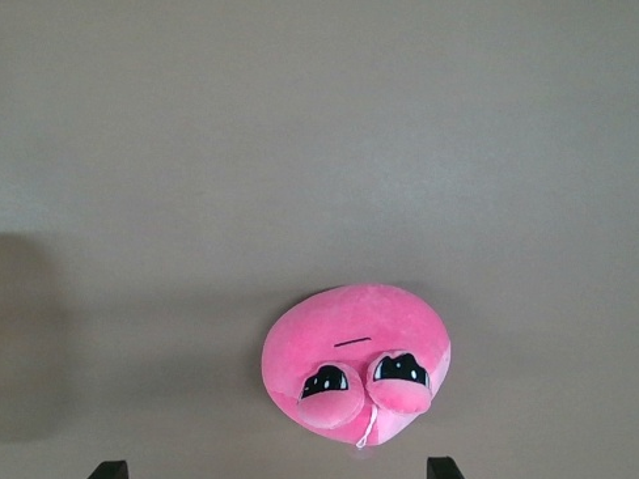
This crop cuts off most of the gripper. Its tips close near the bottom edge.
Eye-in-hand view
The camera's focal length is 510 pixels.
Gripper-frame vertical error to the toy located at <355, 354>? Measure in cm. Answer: Down: 3.6 centimetres
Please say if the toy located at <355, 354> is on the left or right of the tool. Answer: Right
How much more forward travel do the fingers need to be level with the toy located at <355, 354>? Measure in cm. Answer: 28.8 centimetres
